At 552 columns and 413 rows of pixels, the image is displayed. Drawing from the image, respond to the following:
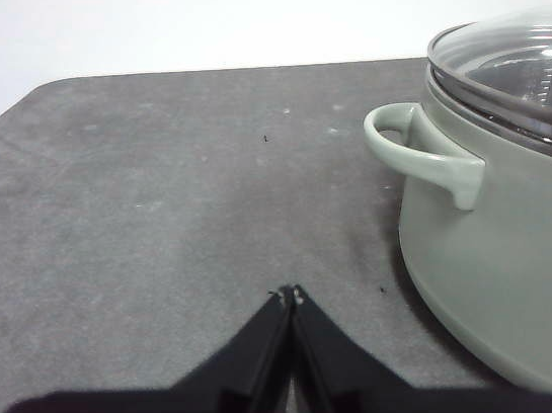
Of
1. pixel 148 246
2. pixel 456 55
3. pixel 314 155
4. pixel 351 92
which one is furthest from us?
pixel 351 92

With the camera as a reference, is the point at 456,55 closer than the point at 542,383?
No

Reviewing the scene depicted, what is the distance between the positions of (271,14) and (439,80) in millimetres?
535

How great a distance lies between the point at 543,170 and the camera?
170 millimetres

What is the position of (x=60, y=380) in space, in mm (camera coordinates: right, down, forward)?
(-119, 96, 260)

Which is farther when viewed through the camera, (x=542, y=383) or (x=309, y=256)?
(x=309, y=256)

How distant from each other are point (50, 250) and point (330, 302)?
0.723 feet

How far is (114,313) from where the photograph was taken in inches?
11.79

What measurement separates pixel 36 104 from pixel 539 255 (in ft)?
2.153

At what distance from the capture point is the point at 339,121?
0.537 metres

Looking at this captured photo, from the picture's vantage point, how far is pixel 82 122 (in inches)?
22.82

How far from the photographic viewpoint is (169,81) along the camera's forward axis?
70.0 cm

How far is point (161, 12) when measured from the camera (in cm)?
69.0

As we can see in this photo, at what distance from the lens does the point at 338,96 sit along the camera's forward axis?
60.6 centimetres

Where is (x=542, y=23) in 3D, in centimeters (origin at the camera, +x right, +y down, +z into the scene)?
(17.8, -12.2, 30.3)

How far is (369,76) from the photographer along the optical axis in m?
0.668

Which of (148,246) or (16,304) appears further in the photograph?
(148,246)

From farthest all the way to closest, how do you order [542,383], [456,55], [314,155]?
[314,155] → [456,55] → [542,383]

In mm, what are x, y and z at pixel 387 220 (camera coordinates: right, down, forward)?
(89, 11, 365)

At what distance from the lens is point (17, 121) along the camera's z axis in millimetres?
593

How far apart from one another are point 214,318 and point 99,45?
0.574m

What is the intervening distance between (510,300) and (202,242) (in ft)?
0.737

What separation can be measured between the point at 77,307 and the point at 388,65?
580mm
